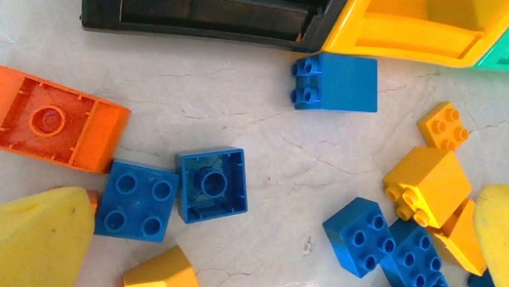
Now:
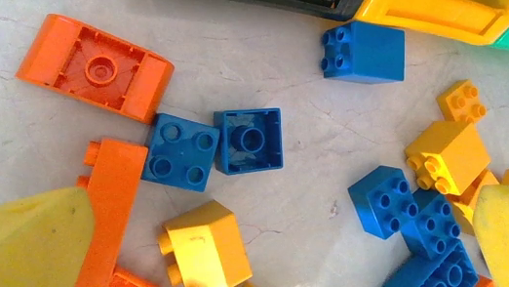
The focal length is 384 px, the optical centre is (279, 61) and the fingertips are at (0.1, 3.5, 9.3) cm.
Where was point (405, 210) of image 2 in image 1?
[381, 246]
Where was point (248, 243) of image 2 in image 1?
out of view
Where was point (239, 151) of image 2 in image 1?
[202, 195]
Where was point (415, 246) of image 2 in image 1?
[395, 280]
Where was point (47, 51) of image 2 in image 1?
out of view
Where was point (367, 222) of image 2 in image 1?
[343, 258]
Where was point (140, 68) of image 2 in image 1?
[90, 117]
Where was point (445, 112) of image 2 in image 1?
[425, 137]
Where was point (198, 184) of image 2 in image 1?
[154, 236]
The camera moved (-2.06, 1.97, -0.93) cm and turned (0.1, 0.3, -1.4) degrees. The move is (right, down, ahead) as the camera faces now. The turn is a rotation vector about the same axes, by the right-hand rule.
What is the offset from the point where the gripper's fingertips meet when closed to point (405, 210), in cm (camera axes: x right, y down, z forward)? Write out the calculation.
Same point in image 1: (381, 246)
Lens distortion: small
With the camera's turn undone = (381, 246) rotated by (-0.1, -0.3, 1.4) degrees = (374, 249)
Parallax in y = 249 - 210 = 39 px
Pixels from centre = 249 - 61 = 188 px
Depth = (focal length × move down - pixels from centre × move ahead) / parallax = (384 × 1.97 - 188 × (-0.93)) / 39 = (756.48 - (-174.84)) / 39 = 931.32 / 39 = 23.9 cm
Right of the camera = (x - centre x) × depth / focal length = (405 - 279) × 23.9 / 384 = 7.8 cm
Down from the camera = (y - centre y) × depth / focal length = (210 - 61) × 23.9 / 384 = 9.3 cm
From the fingertips = (right, down, depth) - fingertips = (7.8, 9.3, 23.9) - (0.1, 3.5, 9.3) = (7.7, 5.8, 14.6) cm
Between the fingers? no
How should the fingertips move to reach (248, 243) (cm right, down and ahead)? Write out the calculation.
Same point in image 1: out of view, so can't triangulate
Estimated depth ≈ 21.1 cm
Right of the camera = (x - centre x) × depth / focal length = (248 - 279) × 21.1 / 384 = -1.7 cm
Down from the camera = (y - centre y) × depth / focal length = (243 - 61) × 21.1 / 384 = 10.0 cm
From the fingertips = (right, down, depth) - fingertips = (-1.7, 10.0, 21.1) - (0.1, 3.5, 9.3) = (-1.8, 6.5, 11.8) cm
Between the fingers? no
